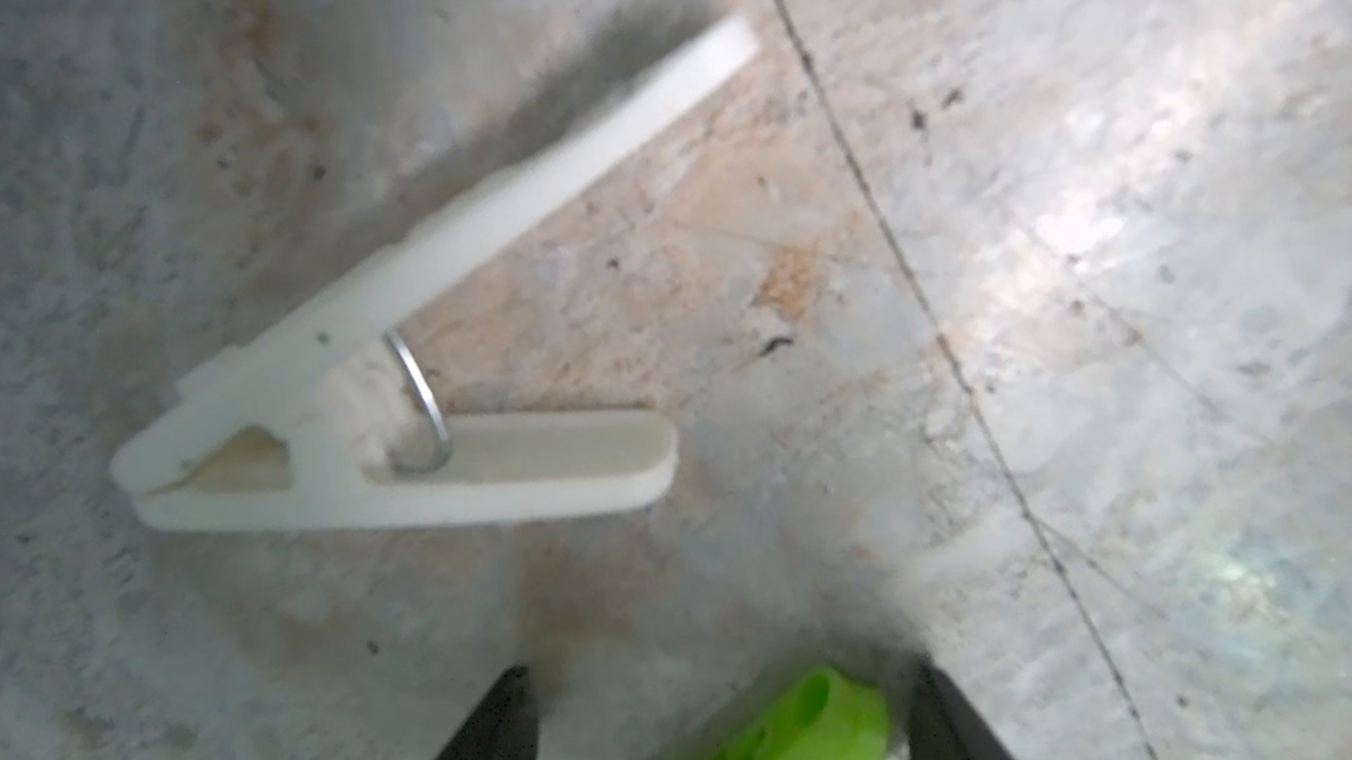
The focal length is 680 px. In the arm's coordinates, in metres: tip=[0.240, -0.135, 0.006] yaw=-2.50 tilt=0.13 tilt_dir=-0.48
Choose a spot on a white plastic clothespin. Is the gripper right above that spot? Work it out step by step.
White plastic clothespin: at (240, 462)
Spot straight below the gripper: (711, 689)
Gap right in the picture: about -0.049 m
Gap up in the picture: about 0.041 m
Picture right, in the arm's axes = (cos(yaw), sin(yaw)) = (cos(-2.50), sin(-2.50)) = (-0.801, -0.598)
Picture up, in the arm's axes = (-sin(yaw), cos(yaw)) = (0.598, -0.801)
Move = gap right * picture right + gap up * picture up = -0.049 * (-0.801, -0.598) + 0.041 * (0.598, -0.801) = (0.064, -0.004) m
Goal = tip + move = (0.240, -0.135) + (0.064, -0.004) = (0.304, -0.139) m
Length of the move = sqrt(0.064^2 + (-0.004)^2) = 0.064 m
Lined up (within 0.02 m)? 0.064 >= 0.02, so no
